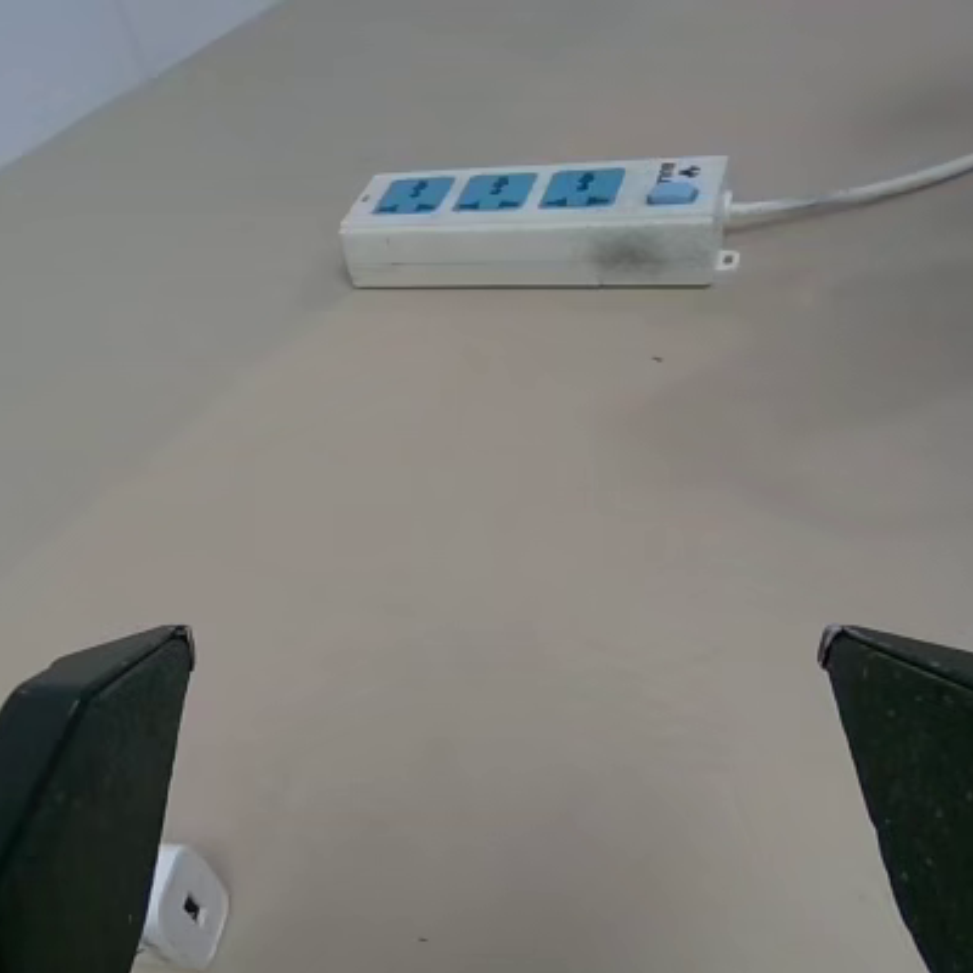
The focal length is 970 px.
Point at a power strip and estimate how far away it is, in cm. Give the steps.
Pixel: (640, 220)
Edges: (341, 238), (723, 220)
Span in the image = √((723 - 341)² + (238 - 220)²) = 382 px
Physical span ≈ 16.5 cm
Distance from the camera = focal length · physical span / span in the image = 970 · 16.5 / 382 = 41.9 cm
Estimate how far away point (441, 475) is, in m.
0.357
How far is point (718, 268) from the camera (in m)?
0.399
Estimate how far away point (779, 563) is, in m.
0.302
